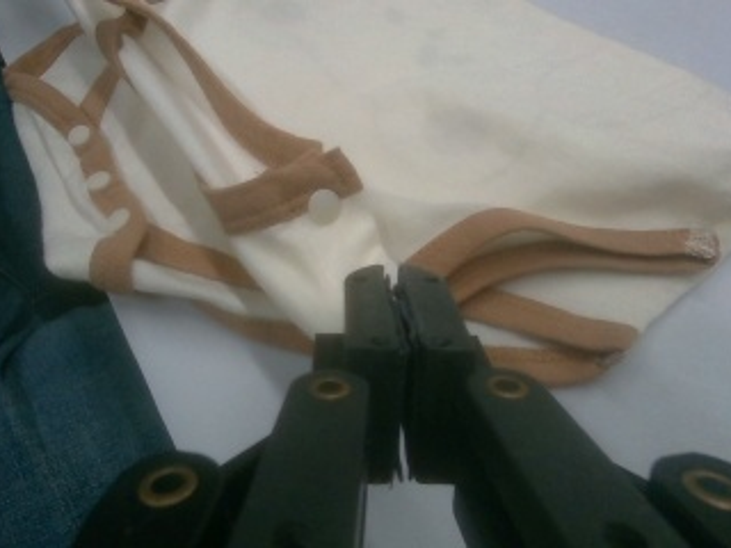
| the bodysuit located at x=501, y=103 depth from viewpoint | 0.187 metres |
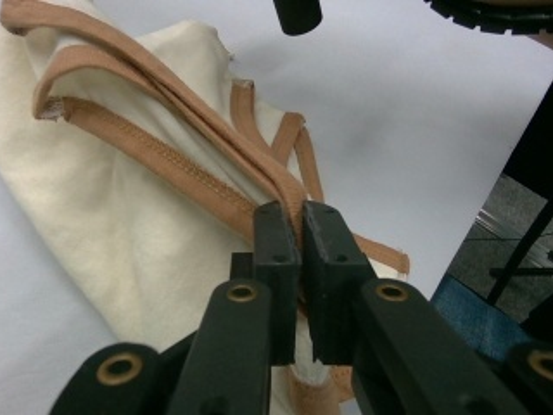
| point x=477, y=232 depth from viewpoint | 1.113 metres |
